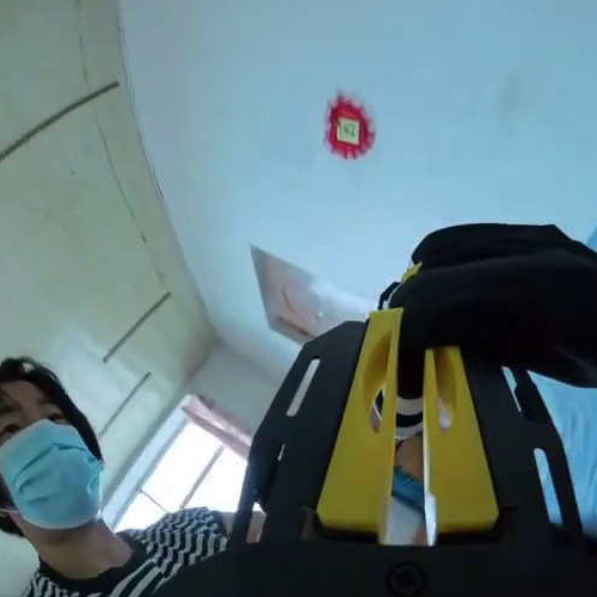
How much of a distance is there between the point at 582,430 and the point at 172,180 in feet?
9.15

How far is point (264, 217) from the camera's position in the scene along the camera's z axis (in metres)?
2.13

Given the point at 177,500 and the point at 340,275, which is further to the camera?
the point at 177,500

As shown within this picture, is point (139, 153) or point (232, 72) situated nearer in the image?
point (232, 72)

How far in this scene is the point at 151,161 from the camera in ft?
8.18

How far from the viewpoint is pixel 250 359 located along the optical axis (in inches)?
161.59

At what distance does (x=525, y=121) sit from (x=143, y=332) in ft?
11.06

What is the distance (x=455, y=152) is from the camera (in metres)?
1.12

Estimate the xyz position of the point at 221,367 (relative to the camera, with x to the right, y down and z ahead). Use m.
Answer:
(-0.978, 0.820, 4.159)

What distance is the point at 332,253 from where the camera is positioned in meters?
1.96

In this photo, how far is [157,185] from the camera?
8.680 feet

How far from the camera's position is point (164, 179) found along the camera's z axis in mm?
2543

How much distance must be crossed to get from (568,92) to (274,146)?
1.36 m

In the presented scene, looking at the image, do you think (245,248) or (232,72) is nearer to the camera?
(232,72)

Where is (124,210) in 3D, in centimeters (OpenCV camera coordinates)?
(-138.5, -67.0, 249.4)

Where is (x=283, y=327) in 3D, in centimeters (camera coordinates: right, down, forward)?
(-14.4, 26.8, 317.0)

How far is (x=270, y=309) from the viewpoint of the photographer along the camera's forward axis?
3044 mm

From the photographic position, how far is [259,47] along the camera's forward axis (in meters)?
1.33

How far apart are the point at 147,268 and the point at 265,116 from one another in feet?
6.16

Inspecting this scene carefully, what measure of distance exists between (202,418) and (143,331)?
127.9cm

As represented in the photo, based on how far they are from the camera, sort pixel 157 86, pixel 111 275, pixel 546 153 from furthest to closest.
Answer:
pixel 111 275
pixel 157 86
pixel 546 153

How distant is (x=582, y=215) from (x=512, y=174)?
312 mm

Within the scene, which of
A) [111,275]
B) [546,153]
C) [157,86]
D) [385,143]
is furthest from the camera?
[111,275]
